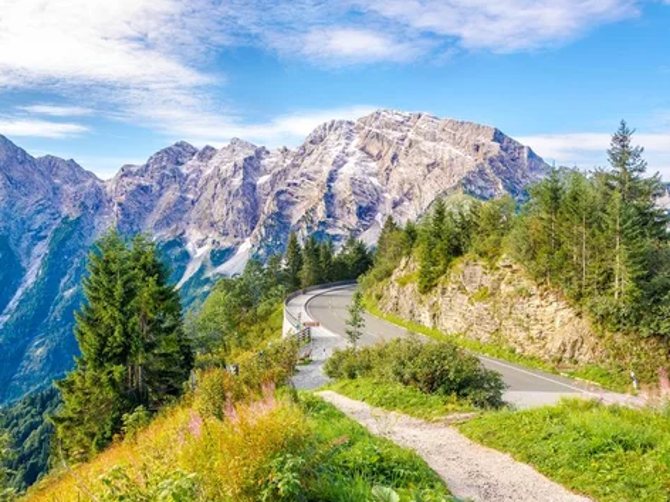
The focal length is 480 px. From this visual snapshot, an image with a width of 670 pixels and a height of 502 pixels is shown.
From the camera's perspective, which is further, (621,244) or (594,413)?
(621,244)

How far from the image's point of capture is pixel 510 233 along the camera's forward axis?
37897mm

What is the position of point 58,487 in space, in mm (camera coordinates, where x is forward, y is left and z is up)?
(11770, 6949, -5951)

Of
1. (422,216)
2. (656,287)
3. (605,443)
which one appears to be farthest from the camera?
(422,216)

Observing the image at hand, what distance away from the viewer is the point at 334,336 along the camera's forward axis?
137 ft

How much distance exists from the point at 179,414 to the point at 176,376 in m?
16.6

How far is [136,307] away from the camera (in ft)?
88.5

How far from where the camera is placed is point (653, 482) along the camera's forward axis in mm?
7763

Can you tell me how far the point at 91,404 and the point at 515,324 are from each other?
91.4 feet

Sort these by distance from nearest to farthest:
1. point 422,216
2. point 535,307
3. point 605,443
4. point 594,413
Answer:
point 605,443
point 594,413
point 535,307
point 422,216

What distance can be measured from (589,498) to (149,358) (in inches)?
974

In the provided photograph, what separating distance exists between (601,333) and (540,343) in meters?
4.23

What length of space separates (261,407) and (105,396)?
73.3 ft

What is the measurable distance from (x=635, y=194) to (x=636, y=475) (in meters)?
33.9

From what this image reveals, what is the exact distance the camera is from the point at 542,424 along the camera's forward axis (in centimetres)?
1105

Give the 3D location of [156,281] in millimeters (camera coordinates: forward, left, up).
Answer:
(28196, 10670, -1840)

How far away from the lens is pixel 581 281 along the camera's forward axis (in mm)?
30937

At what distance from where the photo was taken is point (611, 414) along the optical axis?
36.1 ft

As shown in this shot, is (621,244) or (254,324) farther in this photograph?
(254,324)

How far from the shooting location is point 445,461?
982 centimetres

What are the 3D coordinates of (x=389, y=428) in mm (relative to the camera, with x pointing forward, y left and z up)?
(12097, -1378, -4522)

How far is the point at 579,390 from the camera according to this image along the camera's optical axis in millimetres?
26175

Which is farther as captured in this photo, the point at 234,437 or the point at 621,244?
the point at 621,244
